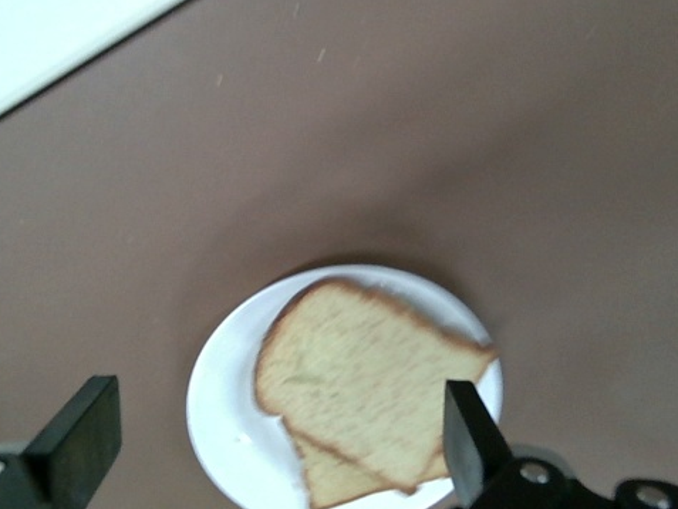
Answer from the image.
To grab the narrower bread slice seen at (356, 367), do I steer left or right?

right

Which way, and how far, should the hand shift sideways to be centered on the white plate seen at (245, 452) (millimeters)?

left by 46 mm

How far in front of the tool tip does the white plate seen at (245, 452) sit along the tool axis, ignoring sideways offset (millimeters)?

233 mm

In the wrist cam view, is the white plate seen at (245, 452) up or down from where the gripper points, and by how much (millimeters)?

down by 164 mm

Along the line the hand is pointing, how far ahead of the fingertips does the narrower bread slice seen at (356, 367) lie (millimeters)?

200 mm

